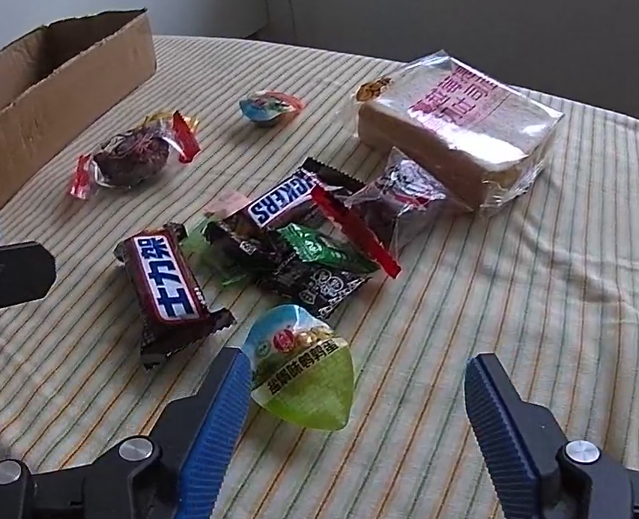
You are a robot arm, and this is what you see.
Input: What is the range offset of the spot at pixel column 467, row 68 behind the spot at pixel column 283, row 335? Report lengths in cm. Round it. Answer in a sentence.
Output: The spot at pixel column 467, row 68 is farther from the camera than the spot at pixel column 283, row 335 by 9cm.
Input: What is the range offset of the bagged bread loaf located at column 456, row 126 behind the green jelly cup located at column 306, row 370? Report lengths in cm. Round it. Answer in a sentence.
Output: The bagged bread loaf located at column 456, row 126 is farther from the camera than the green jelly cup located at column 306, row 370 by 8cm.
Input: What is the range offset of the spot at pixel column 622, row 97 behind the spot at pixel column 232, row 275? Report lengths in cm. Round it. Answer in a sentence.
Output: The spot at pixel column 622, row 97 is farther from the camera than the spot at pixel column 232, row 275 by 38cm.
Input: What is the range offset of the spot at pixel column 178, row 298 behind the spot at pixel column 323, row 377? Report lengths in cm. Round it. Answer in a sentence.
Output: The spot at pixel column 178, row 298 is farther from the camera than the spot at pixel column 323, row 377 by 3cm.
